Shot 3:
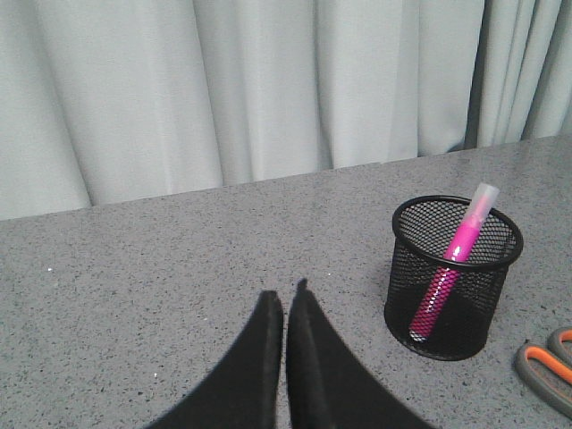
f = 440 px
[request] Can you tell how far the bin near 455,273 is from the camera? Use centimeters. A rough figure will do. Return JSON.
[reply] {"value_cm": 29}
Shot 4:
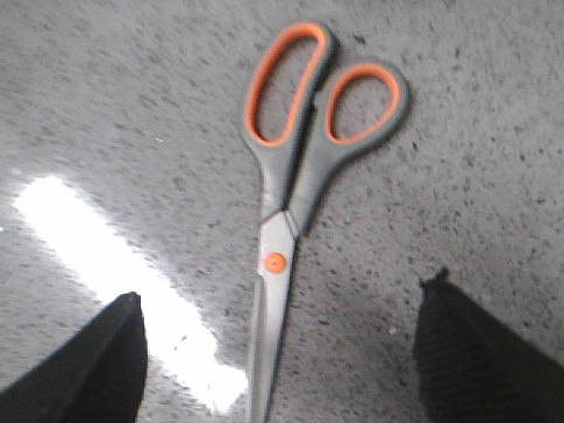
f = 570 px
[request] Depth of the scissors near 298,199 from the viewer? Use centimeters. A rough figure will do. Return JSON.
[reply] {"value_cm": 26}
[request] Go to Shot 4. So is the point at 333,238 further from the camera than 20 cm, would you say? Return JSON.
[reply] {"value": true}
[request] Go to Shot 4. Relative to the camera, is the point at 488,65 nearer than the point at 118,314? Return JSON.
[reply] {"value": false}
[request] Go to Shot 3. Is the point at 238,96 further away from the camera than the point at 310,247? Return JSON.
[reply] {"value": true}
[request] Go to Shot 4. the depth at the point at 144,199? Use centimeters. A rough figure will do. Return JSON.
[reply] {"value_cm": 28}
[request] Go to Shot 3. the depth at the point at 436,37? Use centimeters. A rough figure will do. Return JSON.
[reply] {"value_cm": 59}
